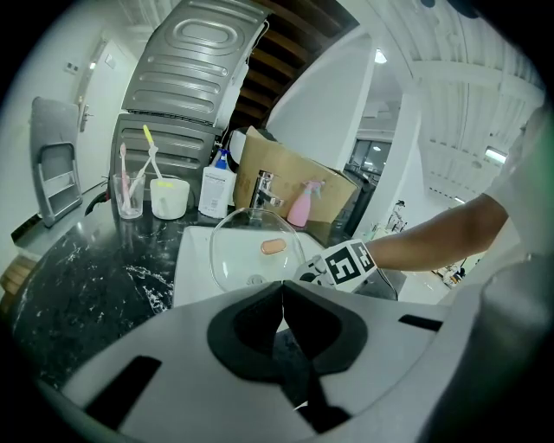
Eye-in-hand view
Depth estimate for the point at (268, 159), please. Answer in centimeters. 49.5 cm
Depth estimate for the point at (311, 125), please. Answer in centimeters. 113.0 cm
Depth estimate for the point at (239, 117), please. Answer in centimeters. 183.3 cm
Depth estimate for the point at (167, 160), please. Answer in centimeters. 46.7 cm
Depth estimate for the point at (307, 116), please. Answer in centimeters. 118.2 cm
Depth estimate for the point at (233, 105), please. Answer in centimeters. 51.4 cm
